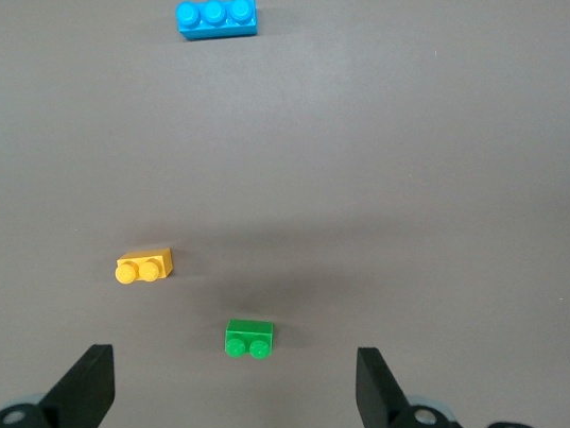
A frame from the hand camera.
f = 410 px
Whats the length of the green two-stud block at column 246, row 336
I need it in mm. A rough figure will do. Leave out the unit.
62
How wide is the green two-stud block at column 246, row 336, so I know how far to open the claw? I need it in mm. A rough figure will do. Leave out the unit.
42
Could you estimate how far the blue three-stud brick at column 211, row 19 is from the camera? I need it in mm. A rough figure will do. Leave out the unit.
480
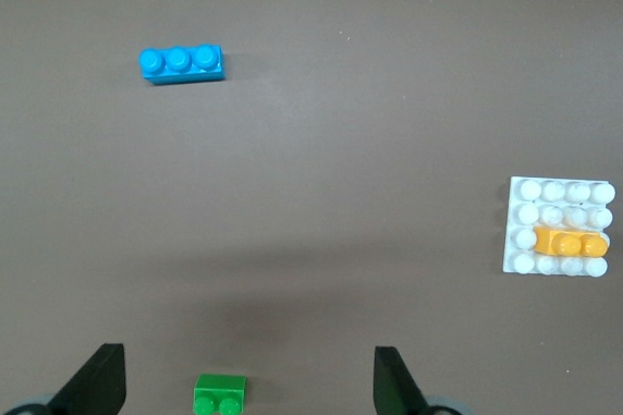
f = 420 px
Whats the length of the blue three-stud brick at column 179, row 64
I need it in mm. A rough figure will do. Leave out the unit.
93
How wide is the blue three-stud brick at column 179, row 64, so I know how far to open the claw? I need it in mm. A rough figure will do. Leave out the unit.
43
Could you estimate how far the green two-stud block at column 220, row 392 is from the camera? I need it in mm. A rough figure will do. Leave out the unit.
523
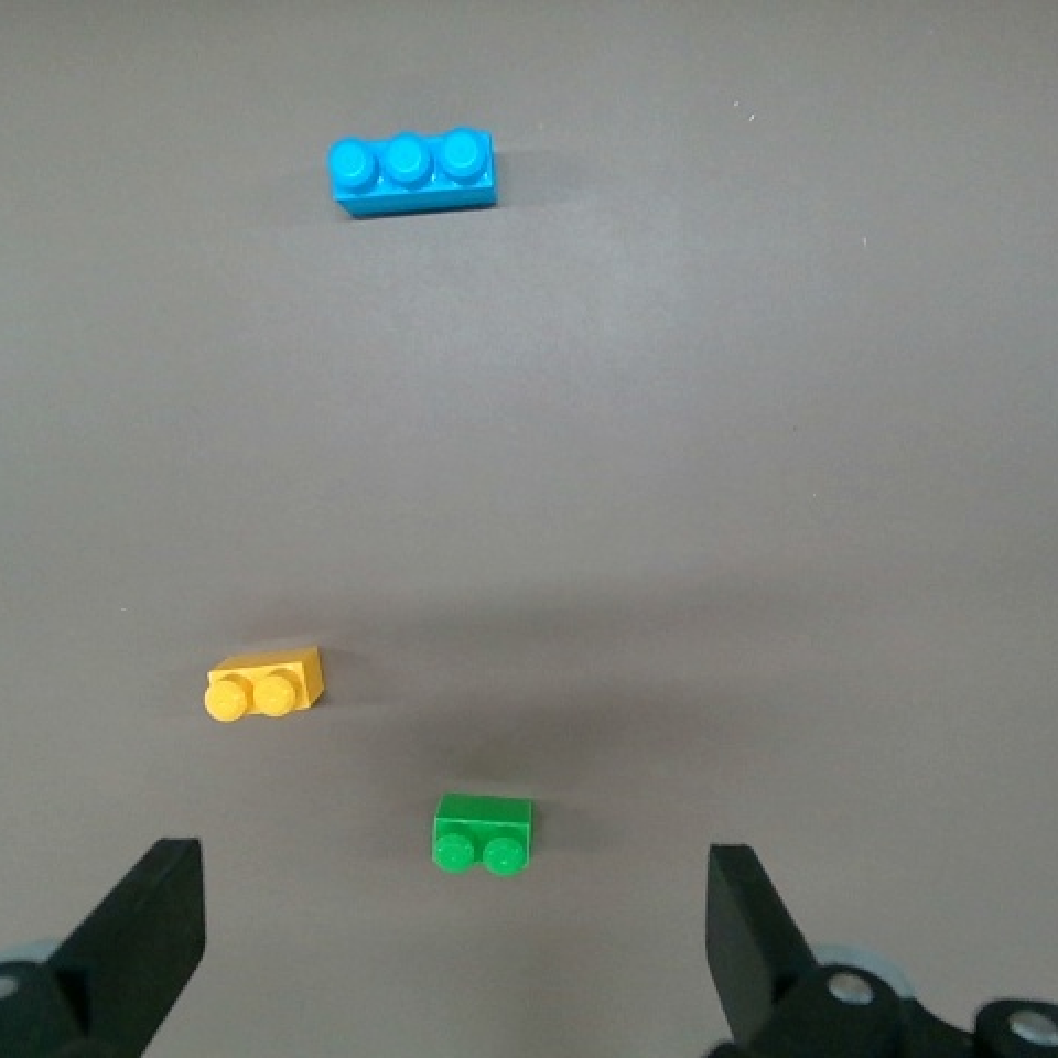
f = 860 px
Whats the length of the yellow block at column 274, row 684
I need it in mm. A rough figure will do. Leave out the unit.
71
How wide is the yellow block at column 274, row 684, so I know how far to open the claw? I need it in mm. A rough figure will do. Leave out the unit.
39
Could you estimate how far the yellow block at column 274, row 684 is from the camera? I need it in mm. A rough figure will do. Leave out the unit.
523
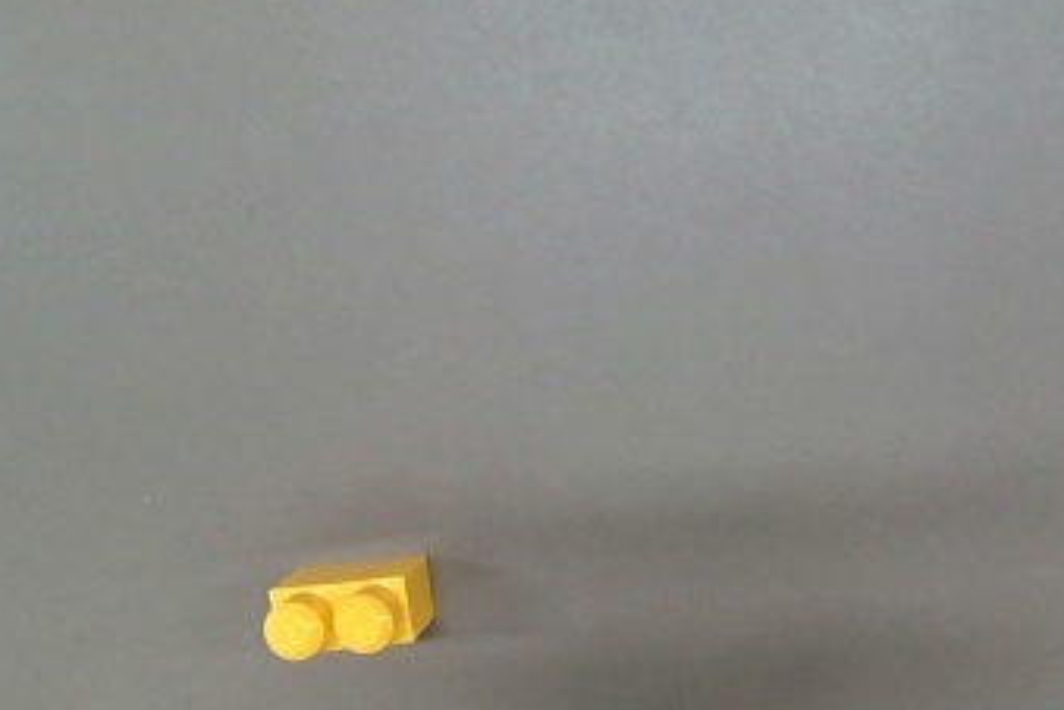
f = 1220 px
Could you estimate how far the yellow block at column 334, row 607 is from the camera? I need it in mm. A rough figure will do. Leave out the unit.
526
